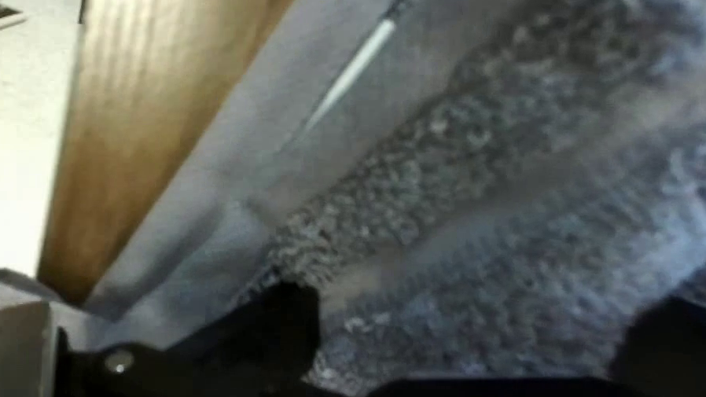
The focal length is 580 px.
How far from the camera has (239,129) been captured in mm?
115

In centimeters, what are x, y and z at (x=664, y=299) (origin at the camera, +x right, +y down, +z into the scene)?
(6.1, 2.0, 11.7)

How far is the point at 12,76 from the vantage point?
79.8 centimetres

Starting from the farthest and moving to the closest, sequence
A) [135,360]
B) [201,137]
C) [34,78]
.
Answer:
[34,78]
[201,137]
[135,360]

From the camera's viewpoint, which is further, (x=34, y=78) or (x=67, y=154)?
(x=34, y=78)

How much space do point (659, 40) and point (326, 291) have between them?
81mm

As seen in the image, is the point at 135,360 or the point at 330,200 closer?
the point at 135,360

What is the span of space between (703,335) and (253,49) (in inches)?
3.72

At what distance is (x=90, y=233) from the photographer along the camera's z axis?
12.6 centimetres

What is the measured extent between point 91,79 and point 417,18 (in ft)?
0.211

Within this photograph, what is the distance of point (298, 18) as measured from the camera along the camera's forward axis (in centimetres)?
10.6

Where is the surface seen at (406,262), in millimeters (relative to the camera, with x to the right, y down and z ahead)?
(11, 14, 124)

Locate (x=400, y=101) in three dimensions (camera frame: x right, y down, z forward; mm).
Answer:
(9, -19, 114)

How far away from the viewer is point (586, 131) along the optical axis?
0.367 feet

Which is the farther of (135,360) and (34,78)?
(34,78)

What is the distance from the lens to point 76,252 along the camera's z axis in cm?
12.8

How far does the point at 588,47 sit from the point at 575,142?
0.018 metres

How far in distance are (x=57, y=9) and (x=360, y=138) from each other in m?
0.794

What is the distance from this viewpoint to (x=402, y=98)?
0.372ft

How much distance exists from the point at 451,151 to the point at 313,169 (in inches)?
1.11

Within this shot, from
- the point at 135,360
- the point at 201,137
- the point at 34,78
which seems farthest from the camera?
the point at 34,78

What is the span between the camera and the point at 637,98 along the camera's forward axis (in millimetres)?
109

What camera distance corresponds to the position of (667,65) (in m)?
0.106
